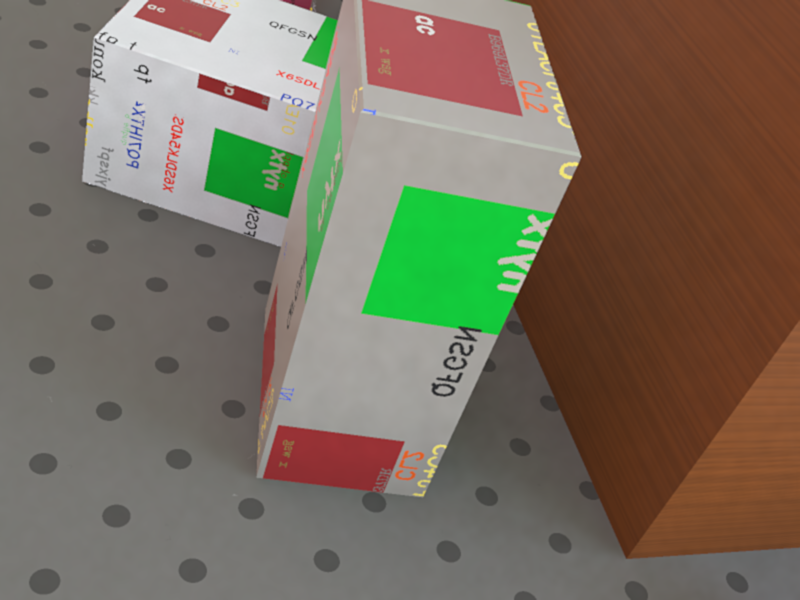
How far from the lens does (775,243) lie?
0.333 metres

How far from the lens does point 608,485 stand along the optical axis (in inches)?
16.57

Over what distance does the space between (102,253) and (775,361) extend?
0.286 meters

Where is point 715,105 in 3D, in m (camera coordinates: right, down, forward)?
(0.113, -0.069, 0.364)

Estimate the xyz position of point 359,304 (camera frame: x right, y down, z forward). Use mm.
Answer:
(-13, 1, 330)

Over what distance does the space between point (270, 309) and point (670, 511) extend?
182 mm

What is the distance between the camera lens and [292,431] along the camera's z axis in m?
0.370

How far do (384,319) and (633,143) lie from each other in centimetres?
14.4

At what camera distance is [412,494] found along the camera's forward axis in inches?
15.74

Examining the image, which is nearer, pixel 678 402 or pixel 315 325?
pixel 315 325

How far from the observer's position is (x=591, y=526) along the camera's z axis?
0.415 m

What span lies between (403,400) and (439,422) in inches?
0.72

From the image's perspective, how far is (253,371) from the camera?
0.427 m

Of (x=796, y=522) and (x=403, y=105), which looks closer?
(x=403, y=105)

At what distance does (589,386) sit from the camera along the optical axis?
43.7 cm

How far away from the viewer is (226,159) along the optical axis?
0.465 m

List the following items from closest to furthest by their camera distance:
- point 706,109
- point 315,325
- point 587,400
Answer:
1. point 315,325
2. point 706,109
3. point 587,400

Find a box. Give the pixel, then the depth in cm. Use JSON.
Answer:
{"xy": [207, 107], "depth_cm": 44.9}
